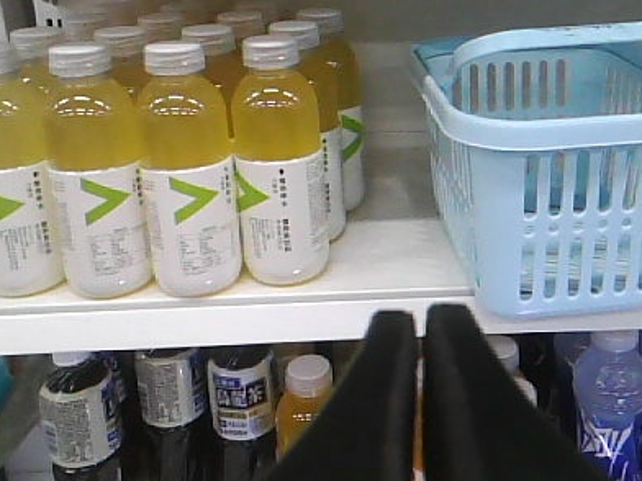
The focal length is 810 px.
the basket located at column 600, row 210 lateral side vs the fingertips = right
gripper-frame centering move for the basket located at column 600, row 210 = right by 12.9 centimeters, then down by 15.4 centimeters
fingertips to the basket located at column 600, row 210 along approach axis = 38.1 centimeters
